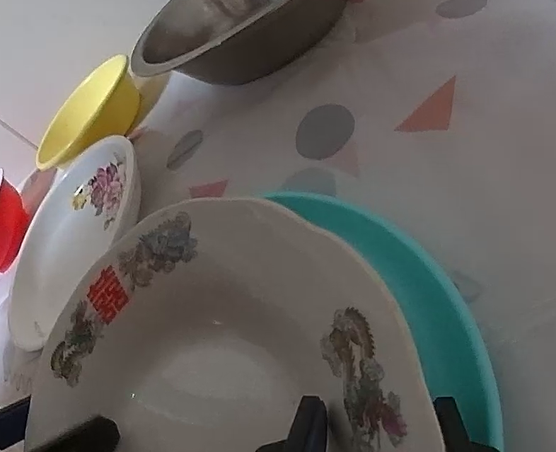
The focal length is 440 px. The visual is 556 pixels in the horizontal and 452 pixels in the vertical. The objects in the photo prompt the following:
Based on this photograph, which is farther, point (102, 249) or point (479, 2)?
point (102, 249)

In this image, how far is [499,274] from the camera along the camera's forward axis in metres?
0.12

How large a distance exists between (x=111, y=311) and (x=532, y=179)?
0.582 ft

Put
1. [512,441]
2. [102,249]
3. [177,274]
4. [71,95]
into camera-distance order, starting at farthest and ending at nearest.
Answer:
[71,95]
[102,249]
[177,274]
[512,441]

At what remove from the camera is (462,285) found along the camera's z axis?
5.01 inches

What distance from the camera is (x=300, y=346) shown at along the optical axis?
0.13 metres

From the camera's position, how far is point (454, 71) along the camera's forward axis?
17.6 centimetres

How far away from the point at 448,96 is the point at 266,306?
11.6 centimetres

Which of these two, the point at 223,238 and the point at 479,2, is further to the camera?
the point at 479,2

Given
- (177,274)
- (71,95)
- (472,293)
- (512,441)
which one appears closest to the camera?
(512,441)

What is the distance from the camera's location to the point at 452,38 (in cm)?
18.9

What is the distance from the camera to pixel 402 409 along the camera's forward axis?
3.40 inches

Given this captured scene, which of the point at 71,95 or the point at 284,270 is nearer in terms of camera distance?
the point at 284,270

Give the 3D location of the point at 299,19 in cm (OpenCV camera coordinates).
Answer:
(0.6, -11.3, 21.9)

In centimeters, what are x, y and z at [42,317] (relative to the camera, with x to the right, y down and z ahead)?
(-17.0, 5.6, 27.1)

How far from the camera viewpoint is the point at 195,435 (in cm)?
15.1

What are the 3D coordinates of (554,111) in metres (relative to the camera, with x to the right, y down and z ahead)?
(0.103, -0.049, 0.139)

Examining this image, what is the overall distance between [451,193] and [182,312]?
0.11 metres

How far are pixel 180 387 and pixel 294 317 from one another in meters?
0.07

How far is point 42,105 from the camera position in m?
0.41

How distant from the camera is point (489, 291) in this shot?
0.12 meters

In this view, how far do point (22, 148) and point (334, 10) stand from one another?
15.46 inches

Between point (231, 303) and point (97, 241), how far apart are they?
0.16m
